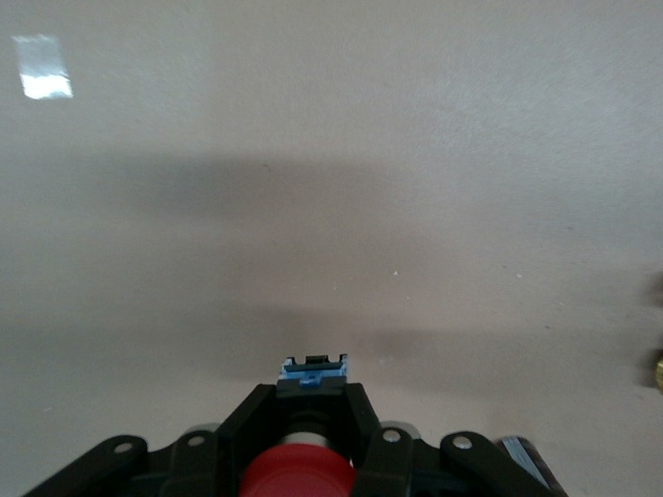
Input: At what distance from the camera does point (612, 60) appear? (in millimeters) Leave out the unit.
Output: 191
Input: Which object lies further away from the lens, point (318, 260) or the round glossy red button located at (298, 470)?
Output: point (318, 260)
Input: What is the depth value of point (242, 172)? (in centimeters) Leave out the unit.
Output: 22
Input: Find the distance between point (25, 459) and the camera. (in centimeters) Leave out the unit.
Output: 28
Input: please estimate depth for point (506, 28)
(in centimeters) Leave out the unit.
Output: 19
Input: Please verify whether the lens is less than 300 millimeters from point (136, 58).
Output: yes
